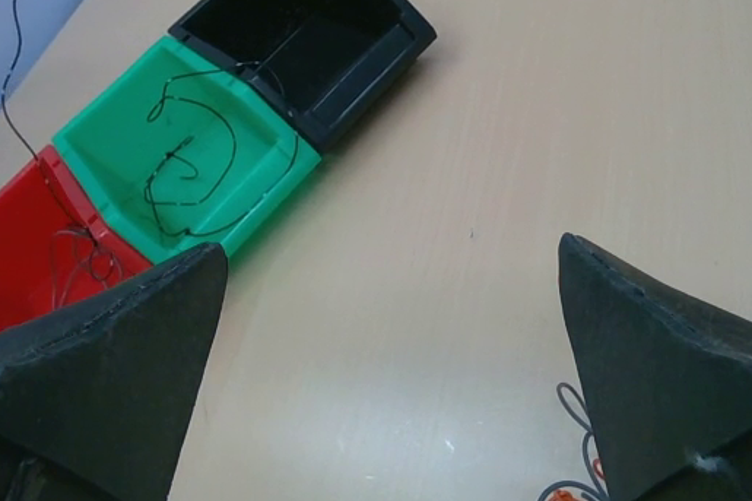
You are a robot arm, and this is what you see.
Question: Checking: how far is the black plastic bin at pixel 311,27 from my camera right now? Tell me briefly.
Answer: I'd say 513mm.

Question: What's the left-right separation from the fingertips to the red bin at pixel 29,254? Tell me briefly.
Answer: About 284mm to the left.

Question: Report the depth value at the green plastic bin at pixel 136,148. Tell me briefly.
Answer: About 458mm from the camera.

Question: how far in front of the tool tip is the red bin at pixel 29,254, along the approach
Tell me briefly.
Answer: 155mm more.

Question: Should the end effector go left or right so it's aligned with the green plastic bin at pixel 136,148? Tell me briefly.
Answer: Left, I think.

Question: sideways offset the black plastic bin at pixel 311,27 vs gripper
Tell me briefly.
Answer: 81mm to the left, more or less.

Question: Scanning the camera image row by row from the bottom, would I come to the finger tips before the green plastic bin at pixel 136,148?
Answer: Yes.

